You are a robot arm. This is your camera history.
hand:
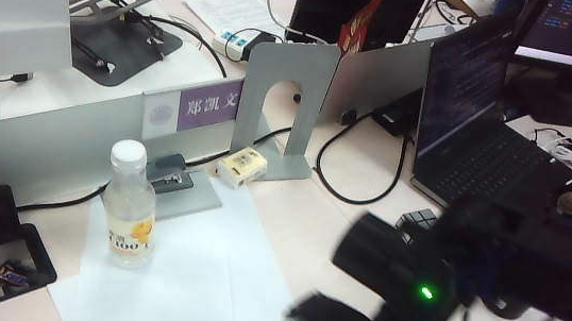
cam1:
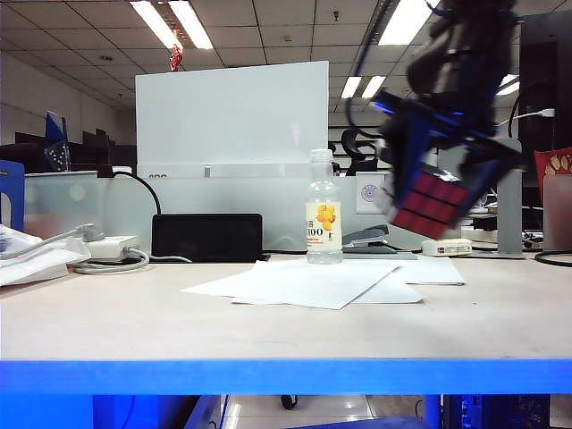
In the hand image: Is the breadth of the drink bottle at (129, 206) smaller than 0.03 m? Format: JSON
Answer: {"value": false}
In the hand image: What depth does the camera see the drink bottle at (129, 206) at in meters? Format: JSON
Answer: {"value_m": 0.609}
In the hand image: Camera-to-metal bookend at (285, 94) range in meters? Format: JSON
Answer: {"value_m": 1.069}
